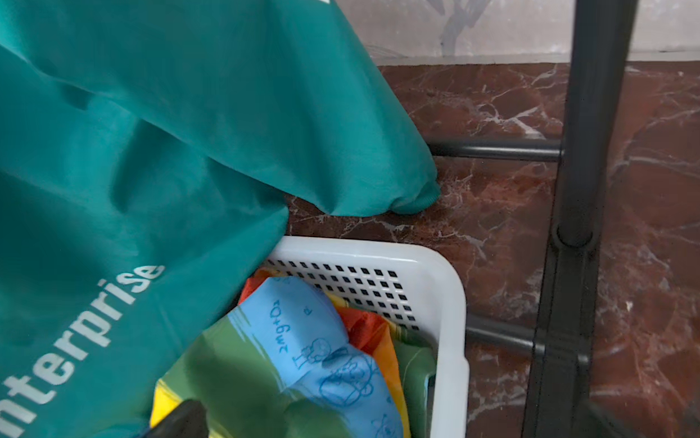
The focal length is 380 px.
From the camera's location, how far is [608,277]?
282 mm

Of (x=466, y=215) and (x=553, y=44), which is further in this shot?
(x=553, y=44)

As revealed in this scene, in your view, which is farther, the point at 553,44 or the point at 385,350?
the point at 553,44

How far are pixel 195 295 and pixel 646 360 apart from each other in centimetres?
31.1

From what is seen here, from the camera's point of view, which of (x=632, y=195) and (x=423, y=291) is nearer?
(x=423, y=291)

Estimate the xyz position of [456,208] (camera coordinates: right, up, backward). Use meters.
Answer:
(0.106, 0.010, -0.366)

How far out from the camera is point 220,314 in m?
0.266

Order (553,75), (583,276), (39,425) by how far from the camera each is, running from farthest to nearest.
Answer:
(553,75) > (583,276) > (39,425)

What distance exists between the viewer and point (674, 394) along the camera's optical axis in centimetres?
23.6

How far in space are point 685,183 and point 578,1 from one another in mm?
248

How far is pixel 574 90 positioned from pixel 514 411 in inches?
8.47

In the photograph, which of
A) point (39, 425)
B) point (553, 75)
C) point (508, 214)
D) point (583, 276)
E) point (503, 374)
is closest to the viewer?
point (39, 425)

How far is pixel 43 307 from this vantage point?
232mm

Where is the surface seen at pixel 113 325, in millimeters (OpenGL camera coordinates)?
(-141, -59, -249)

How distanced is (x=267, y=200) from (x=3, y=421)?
0.173 m

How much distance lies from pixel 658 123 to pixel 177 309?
418mm

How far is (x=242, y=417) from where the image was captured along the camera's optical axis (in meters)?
0.222

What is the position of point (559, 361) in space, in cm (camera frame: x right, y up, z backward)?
(13.7, -8.6, -23.8)

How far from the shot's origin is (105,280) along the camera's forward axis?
253mm

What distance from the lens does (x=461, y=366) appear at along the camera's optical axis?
7.98 inches

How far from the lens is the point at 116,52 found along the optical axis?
167mm

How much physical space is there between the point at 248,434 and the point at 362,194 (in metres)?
0.157

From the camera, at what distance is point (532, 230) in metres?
0.324
